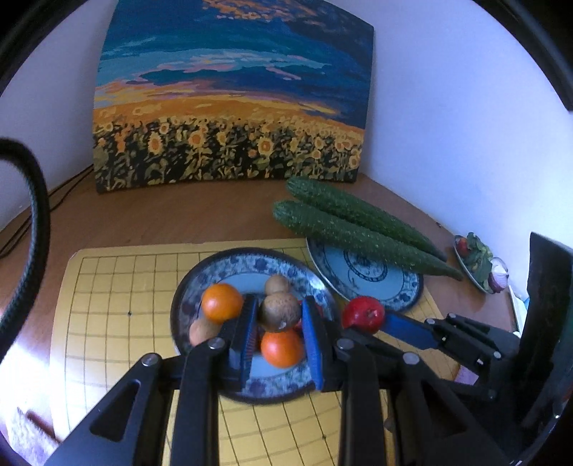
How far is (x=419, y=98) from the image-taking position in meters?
0.323

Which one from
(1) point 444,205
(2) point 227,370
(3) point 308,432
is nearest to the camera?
(2) point 227,370

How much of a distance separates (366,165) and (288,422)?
0.533m

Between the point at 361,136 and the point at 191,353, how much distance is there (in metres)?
0.466

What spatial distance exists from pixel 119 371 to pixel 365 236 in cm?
27.3

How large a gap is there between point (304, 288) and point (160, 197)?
0.748ft

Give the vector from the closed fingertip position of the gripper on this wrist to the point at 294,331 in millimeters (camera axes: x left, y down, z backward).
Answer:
(-13, 30, -25)

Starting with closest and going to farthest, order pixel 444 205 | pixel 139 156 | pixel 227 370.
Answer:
pixel 227 370
pixel 139 156
pixel 444 205

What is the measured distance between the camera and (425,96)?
0.313 metres

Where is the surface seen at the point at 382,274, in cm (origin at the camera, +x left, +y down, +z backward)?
(-13.7, 3.9, -25.8)

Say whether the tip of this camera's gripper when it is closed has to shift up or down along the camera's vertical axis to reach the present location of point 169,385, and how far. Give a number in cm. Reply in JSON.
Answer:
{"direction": "down", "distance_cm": 1.9}

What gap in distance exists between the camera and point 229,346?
0.256 ft

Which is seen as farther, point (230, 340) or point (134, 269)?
point (134, 269)

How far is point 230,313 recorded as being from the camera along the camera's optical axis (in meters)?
0.156

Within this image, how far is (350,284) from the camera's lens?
231 millimetres

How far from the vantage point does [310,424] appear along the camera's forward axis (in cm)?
12.9

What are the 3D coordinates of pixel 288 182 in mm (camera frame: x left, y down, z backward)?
(-15, -78, -271)

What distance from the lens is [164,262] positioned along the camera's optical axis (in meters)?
0.202

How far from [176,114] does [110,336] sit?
28.5 cm

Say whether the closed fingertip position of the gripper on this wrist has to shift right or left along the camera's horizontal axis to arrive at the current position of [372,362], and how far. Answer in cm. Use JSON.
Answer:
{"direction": "right", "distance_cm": 3.4}

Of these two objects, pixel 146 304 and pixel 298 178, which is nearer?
pixel 146 304

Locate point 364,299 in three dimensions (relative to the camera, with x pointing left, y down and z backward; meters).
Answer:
(-0.059, 0.037, -0.136)

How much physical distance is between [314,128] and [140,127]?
0.283 metres

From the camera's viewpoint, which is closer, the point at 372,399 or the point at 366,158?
the point at 372,399

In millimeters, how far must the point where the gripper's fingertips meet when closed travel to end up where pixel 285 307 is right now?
17

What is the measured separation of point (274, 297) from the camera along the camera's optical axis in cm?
11.8

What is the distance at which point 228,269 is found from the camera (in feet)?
0.683
